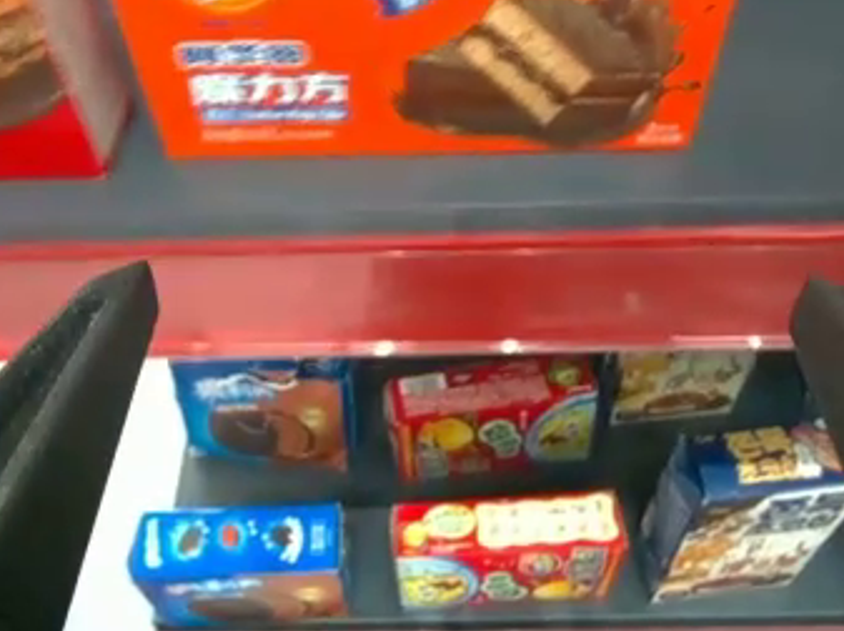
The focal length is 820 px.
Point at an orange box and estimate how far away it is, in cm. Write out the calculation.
Pixel: (427, 18)
Edges: (121, 21), (725, 21)
Span in pixels = 725 − 121 = 604 px
Physical span ≈ 16.8 cm
Distance from the camera = focal length × physical span ÷ span in pixels = 820 × 16.8 ÷ 604 = 22.8 cm
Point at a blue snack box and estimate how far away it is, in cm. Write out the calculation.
Pixel: (234, 564)
Edges: (131, 570), (341, 562)
Span in pixels = √((341 − 131)² + (570 − 562)²) = 210 px
Physical span ≈ 13.2 cm
Distance from the camera = focal length × physical span ÷ span in pixels = 820 × 13.2 ÷ 210 = 51.5 cm
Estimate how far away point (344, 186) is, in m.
0.258
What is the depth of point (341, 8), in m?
0.225
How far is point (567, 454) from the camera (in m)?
0.628
